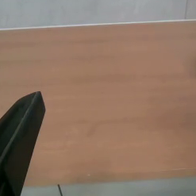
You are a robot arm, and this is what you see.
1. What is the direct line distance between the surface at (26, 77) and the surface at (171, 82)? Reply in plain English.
It's about 31.7 centimetres.
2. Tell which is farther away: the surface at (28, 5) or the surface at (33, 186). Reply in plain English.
The surface at (28, 5) sits farther back.
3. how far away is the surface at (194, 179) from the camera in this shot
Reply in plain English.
The depth is 35.4 centimetres.
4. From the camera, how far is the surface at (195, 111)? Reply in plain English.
Its depth is about 45.1 centimetres.
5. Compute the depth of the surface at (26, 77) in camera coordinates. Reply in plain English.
59.7 centimetres from the camera.
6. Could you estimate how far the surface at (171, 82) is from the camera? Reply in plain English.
Estimated at 53.7 centimetres.
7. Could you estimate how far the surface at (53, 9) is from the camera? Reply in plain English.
82.0 centimetres or so.
